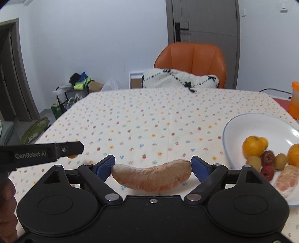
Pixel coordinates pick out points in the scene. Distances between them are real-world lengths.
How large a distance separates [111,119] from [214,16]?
1664 mm

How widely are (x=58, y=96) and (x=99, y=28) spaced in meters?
1.127

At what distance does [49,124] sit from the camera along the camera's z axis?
184.2 cm

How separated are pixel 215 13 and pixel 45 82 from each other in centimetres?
274.9

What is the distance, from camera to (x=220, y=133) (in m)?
0.251

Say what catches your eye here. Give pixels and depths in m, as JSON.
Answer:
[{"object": "white plate", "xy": [241, 123], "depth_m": 0.223}]

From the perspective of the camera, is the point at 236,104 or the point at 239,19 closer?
the point at 236,104

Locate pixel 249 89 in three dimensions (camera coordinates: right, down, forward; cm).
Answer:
(104.7, -37.1, 123.9)

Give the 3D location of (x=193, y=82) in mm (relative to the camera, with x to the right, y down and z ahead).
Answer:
(234, -240, 767)

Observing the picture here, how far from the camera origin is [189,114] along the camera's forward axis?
1.045 feet

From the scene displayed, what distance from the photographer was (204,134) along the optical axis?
25.4cm

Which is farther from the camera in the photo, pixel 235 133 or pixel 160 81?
pixel 160 81

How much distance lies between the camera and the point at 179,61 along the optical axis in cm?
85.6

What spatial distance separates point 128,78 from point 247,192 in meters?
1.796

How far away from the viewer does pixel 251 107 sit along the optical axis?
333 millimetres

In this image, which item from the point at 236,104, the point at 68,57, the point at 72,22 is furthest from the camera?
the point at 68,57

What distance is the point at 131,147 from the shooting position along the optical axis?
240 millimetres

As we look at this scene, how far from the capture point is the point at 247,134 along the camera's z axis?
0.718 feet
